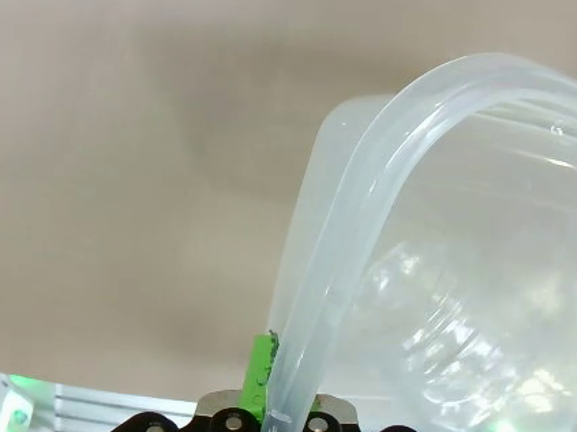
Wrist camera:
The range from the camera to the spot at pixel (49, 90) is 26.5 cm.
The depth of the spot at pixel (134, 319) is 32.7 cm.
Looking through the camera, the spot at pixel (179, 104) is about 28.5 cm away.
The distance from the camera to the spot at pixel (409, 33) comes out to 29.8 cm.
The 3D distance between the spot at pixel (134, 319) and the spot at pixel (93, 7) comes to 20.8 cm.
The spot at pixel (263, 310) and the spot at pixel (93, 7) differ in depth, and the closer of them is the spot at pixel (93, 7).
